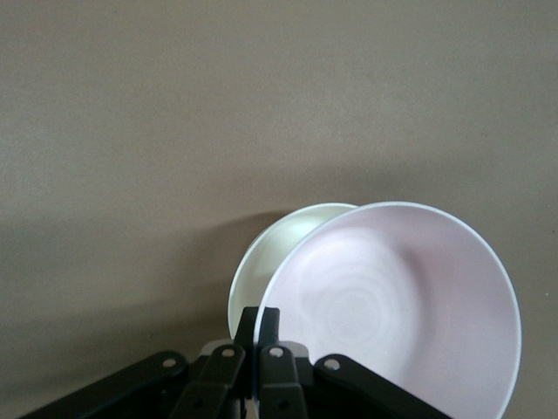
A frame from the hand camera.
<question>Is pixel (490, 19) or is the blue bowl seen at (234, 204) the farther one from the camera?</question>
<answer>I can't answer that: there isn't a blue bowl in the photo.</answer>
<question>Roughly how far is pixel (459, 18) from pixel (109, 157) in the actual scene?</question>
<answer>around 26.7 cm</answer>
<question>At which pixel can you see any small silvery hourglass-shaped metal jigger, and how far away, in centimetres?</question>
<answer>I can't see the small silvery hourglass-shaped metal jigger here.</answer>
<question>Find the pink bowl. Give the pixel, then the depth in centimetres.</question>
<answer>(402, 305), 21.3 cm</answer>
<question>I want to know how far the white bowl seen at (262, 258) is from the camera.</question>
<answer>around 22.1 cm</answer>
